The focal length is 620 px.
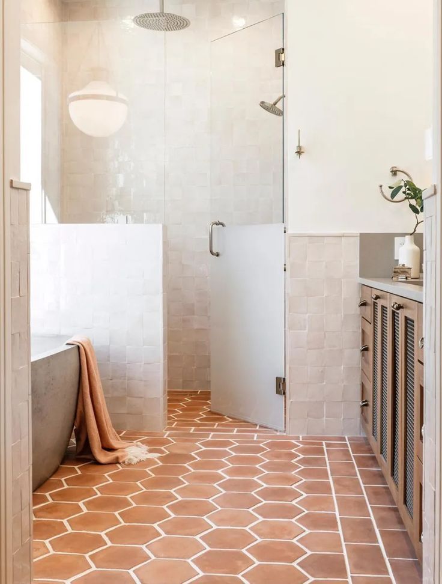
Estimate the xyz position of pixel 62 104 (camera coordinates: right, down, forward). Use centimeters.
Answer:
(-96, -114, 377)

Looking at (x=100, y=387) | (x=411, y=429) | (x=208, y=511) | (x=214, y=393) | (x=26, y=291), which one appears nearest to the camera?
(x=26, y=291)

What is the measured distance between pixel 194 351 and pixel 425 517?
11.1 feet

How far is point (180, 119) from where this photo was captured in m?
4.76

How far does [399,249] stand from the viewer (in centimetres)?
346

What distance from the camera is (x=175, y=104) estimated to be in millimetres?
4703

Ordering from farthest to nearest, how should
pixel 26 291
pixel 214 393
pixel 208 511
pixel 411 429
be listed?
pixel 214 393 → pixel 208 511 → pixel 411 429 → pixel 26 291

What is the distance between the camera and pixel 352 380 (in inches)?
139

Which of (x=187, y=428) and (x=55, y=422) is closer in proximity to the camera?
(x=55, y=422)

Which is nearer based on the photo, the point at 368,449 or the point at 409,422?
the point at 409,422

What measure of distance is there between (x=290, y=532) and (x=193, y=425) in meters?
1.61

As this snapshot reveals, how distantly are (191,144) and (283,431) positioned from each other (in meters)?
2.31

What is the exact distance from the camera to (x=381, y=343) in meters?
2.71

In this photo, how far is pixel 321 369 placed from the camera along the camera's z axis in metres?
3.57

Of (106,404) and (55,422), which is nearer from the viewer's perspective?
(55,422)

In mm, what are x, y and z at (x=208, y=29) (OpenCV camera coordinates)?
(-100, -2030, 4797)

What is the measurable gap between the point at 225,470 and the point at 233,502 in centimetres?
40

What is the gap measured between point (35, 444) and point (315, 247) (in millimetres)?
1844

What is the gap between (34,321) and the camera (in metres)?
3.74

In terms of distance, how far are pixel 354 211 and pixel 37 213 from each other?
1891mm

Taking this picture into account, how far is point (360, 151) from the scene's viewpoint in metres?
3.52

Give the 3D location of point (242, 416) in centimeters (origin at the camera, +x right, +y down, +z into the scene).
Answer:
(13, 79, 393)

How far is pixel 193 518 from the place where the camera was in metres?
2.39
